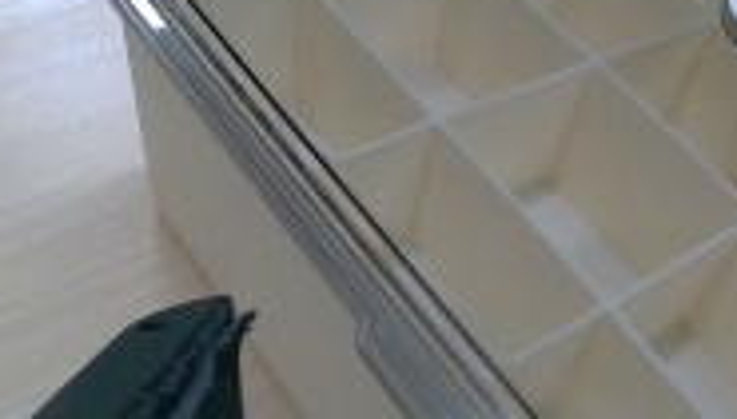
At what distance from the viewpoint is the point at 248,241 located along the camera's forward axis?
0.190 m

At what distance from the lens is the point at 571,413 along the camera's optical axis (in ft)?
0.672

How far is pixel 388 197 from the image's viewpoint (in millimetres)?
222

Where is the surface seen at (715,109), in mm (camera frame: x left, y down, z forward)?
(-113, -32, 275)

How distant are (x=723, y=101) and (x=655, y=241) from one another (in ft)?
0.202

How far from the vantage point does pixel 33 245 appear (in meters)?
0.234

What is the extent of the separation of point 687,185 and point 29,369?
0.172 metres

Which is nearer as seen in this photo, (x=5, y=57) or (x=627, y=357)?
(x=627, y=357)

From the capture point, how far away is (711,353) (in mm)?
240

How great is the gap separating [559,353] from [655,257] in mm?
75

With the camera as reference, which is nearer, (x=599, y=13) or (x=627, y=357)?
(x=627, y=357)

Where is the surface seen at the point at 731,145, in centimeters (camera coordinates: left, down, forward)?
(-11.8, -2.1, 27.4)

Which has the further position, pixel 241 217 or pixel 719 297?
pixel 719 297

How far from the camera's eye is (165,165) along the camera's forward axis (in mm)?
222

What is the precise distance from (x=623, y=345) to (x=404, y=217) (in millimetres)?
73

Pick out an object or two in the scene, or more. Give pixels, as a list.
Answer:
- clear lid (655,189)

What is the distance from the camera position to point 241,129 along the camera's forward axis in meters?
0.159

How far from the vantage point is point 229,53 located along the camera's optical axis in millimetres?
170
